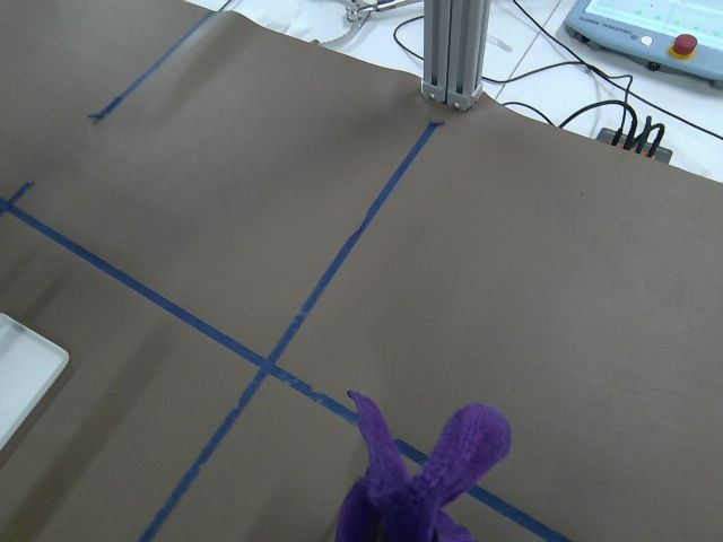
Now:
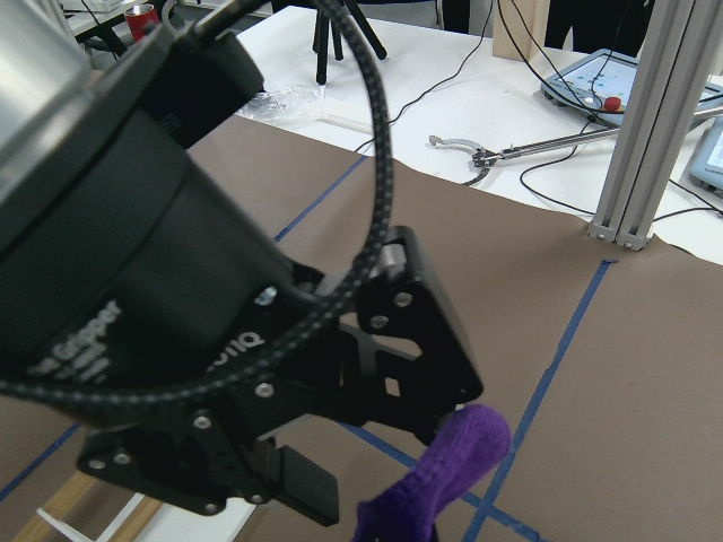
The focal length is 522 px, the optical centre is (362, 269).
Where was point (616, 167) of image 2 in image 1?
[430, 16]
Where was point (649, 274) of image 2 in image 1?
[473, 135]
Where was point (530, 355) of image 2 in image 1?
[338, 222]
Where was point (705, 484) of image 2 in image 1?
[470, 337]
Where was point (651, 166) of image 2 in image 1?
[460, 14]
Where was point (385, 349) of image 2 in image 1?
moved
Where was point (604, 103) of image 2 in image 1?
out of view
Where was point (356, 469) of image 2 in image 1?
[154, 337]
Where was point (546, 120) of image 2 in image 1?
out of view
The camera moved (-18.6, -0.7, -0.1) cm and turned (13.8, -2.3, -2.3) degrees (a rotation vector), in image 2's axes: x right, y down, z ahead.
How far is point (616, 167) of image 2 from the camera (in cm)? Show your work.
In image 1: (430, 16)
Lens distortion: small
Without the rotation = (430, 16) rotated by (-13.8, 2.3, 2.3) degrees = (452, 159)
Disparity in x = 452 − 616 = -164 px
Pixels from centre = 452 − 362 = 90 px
Depth = (focal length × move right − pixels from centre × move ahead) ÷ disparity = (522 × (-18.6) − 90 × (-0.1)) ÷ (-164) = (-9709.2 − (-9)) ÷ (-164) = -9700.2 ÷ (-164) = 59.1 cm
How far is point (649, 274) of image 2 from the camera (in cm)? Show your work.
In image 1: (473, 135)
Lens distortion: small
Without the rotation = (473, 135) rotated by (-13.8, 2.3, 2.3) degrees = (494, 268)
Disparity in x = 494 − 649 = -155 px
Pixels from centre = 494 − 362 = 132 px
Depth = (focal length × move right − pixels from centre × move ahead) ÷ disparity = (522 × (-18.6) − 132 × (-0.1)) ÷ (-155) = (-9709.2 − (-13.2)) ÷ (-155) = -9696 ÷ (-155) = 62.6 cm
